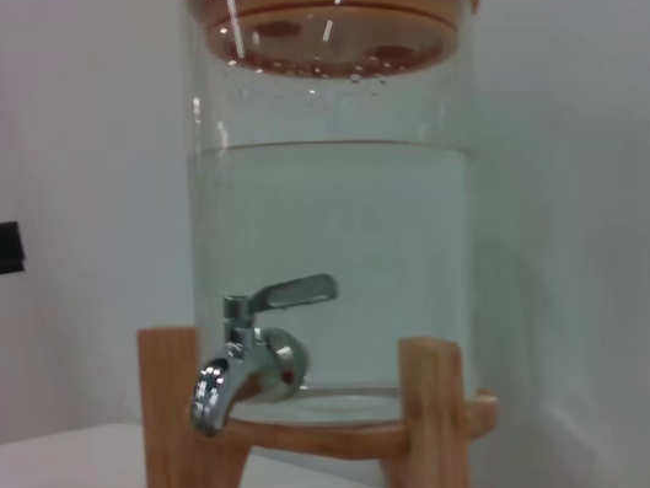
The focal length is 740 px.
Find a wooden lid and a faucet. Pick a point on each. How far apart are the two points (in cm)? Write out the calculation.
Wooden lid: at (296, 35), depth: about 34.2 cm
Faucet: at (261, 364), depth: about 32.2 cm
Difference across the image: about 14.9 cm
Depth difference = 34.2 - 32.2 = 2.0 cm
Total distance = sqrt(difference across the image^2 + depth difference^2) = sqrt(14.9^2 + 2.0^2) = 15.0 cm
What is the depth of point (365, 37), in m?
0.345
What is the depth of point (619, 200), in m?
0.446
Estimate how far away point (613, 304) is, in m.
0.455
